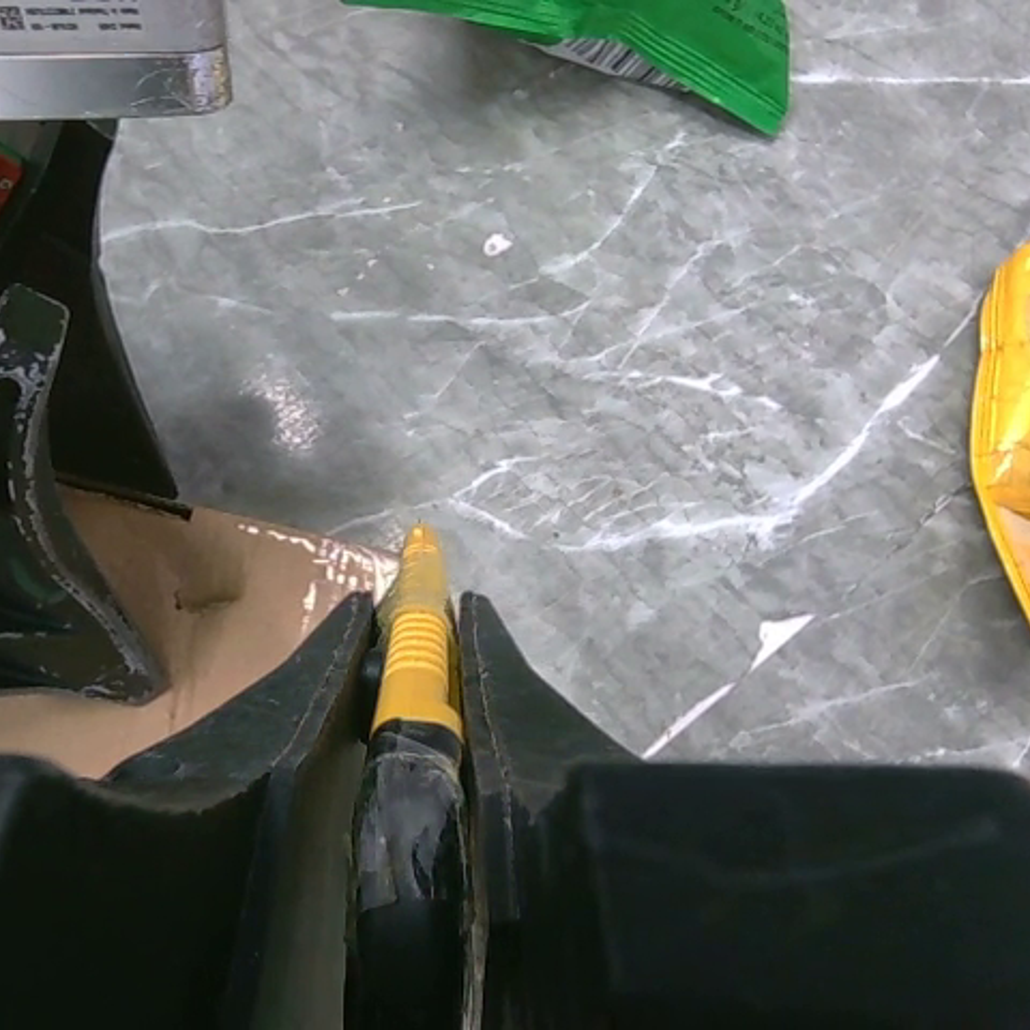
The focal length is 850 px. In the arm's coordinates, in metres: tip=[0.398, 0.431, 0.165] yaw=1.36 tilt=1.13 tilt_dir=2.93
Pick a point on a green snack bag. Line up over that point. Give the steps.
Green snack bag: at (713, 48)
Going straight down, the gripper lands at: (415, 614)
Offset right in the picture ≈ 0.104 m
Offset up in the picture ≈ 0.227 m
Picture right, in the arm's axes = (cos(yaw), sin(yaw)) = (cos(1.36), sin(1.36)) = (0.209, 0.978)
Picture up, in the arm's axes = (-sin(yaw), cos(yaw)) = (-0.978, 0.209)
Move = offset right × picture right + offset up × picture up = 0.104 × (0.209, 0.978) + 0.227 × (-0.978, 0.209) = (-0.200, 0.149) m
Goal = tip + move = (0.398, 0.431) + (-0.200, 0.149) = (0.198, 0.580) m
Distance to move = √((-0.200)² + 0.149²) = 0.249 m
Lined up already (within 0.02 m)? 0.249 ≥ 0.02, so no
